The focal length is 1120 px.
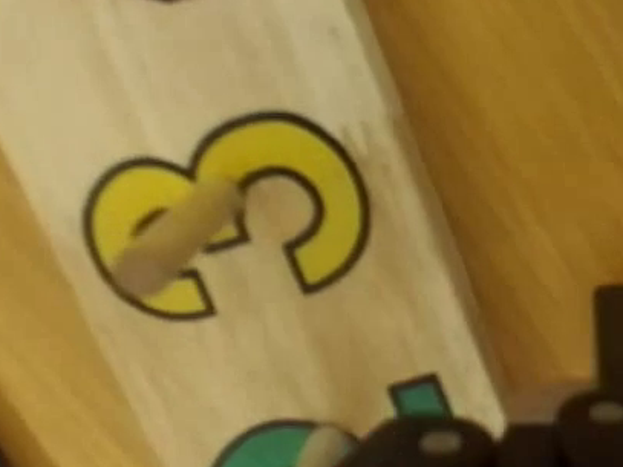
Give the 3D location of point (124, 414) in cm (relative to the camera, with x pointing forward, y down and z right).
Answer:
(19.2, 2.9, -2.9)

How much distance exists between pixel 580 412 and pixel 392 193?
4.9cm

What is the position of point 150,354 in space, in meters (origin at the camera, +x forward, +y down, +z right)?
(0.177, 0.018, -0.023)

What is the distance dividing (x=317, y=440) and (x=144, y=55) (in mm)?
61

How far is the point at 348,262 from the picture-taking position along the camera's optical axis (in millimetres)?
165

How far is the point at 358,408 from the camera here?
17.3 cm

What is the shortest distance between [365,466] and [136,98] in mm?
69

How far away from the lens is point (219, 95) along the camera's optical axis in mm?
160

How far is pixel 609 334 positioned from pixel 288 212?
0.161ft

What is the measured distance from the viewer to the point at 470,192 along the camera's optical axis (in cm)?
16.6

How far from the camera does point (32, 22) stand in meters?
0.16

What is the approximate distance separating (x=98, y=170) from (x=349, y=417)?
51 millimetres

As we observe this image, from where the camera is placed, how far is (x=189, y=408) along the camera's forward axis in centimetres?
17.9

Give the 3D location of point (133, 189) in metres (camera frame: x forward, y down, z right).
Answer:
(0.168, -0.006, -0.024)

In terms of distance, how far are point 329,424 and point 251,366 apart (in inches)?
0.58

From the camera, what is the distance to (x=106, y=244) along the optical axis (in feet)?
0.56

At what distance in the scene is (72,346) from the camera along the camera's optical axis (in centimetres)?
19.0

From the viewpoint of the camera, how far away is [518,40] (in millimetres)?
157
